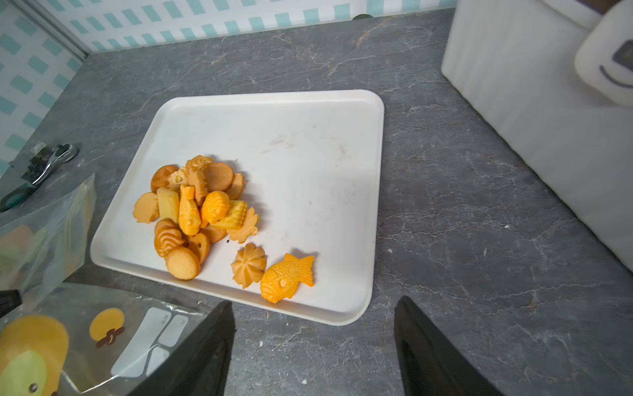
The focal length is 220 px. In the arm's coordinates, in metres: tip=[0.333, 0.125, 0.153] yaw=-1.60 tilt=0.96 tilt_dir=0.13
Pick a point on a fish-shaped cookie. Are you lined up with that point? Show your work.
Fish-shaped cookie: pixel (291, 271)
Going straight down, the gripper lands at: (343, 316)
Gap right in the image ~ -0.051 m
Gap up in the image ~ 0.039 m
Image right, in the arm's axes = (cos(yaw), sin(yaw)) = (cos(-1.60), sin(-1.60)) = (-0.029, -1.000)
Image up, in the arm's axes = (-sin(yaw), cos(yaw)) = (1.000, -0.029)
Move = gap right * image right + gap up * image up = -0.051 * (-0.029, -1.000) + 0.039 * (1.000, -0.029) = (0.040, 0.050) m
Target = tip + move = (0.333, 0.125) + (0.040, 0.050) = (0.373, 0.175) m
Length of the move = sqrt(0.040**2 + 0.050**2) = 0.064 m
Lined up (within 0.02 m)? 0.064 >= 0.02, so no
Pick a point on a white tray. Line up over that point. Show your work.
White tray: pixel (302, 142)
Going straight down, the gripper lands at: (343, 316)
Gap right in the image ~ -0.046 m
Gap up in the image ~ 0.202 m
Image right, in the arm's axes = (cos(yaw), sin(yaw)) = (cos(-1.60), sin(-1.60)) = (-0.029, -1.000)
Image up, in the arm's axes = (-sin(yaw), cos(yaw)) = (1.000, -0.029)
Move = gap right * image right + gap up * image up = -0.046 * (-0.029, -1.000) + 0.202 * (1.000, -0.029) = (0.203, 0.040) m
Target = tip + move = (0.333, 0.125) + (0.203, 0.040) = (0.536, 0.165) m
Length of the move = sqrt(0.203**2 + 0.040**2) = 0.207 m
Lined up to begin with (within 0.02 m)? 0.207 >= 0.02, so no
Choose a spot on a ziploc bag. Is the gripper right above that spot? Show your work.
Ziploc bag: pixel (95, 339)
Going straight down, the gripper lands at: (343, 316)
Gap right in the image ~ -0.304 m
Gap up in the image ~ -0.027 m
Image right, in the arm's axes = (cos(yaw), sin(yaw)) = (cos(-1.60), sin(-1.60)) = (-0.029, -1.000)
Image up, in the arm's axes = (-sin(yaw), cos(yaw)) = (1.000, -0.029)
Move = gap right * image right + gap up * image up = -0.304 * (-0.029, -1.000) + (-0.027) * (1.000, -0.029) = (-0.018, 0.305) m
Target = tip + move = (0.333, 0.125) + (-0.018, 0.305) = (0.315, 0.430) m
Length of the move = sqrt((-0.018)**2 + 0.305**2) = 0.306 m
Lined up (within 0.02 m)? 0.306 >= 0.02, so no
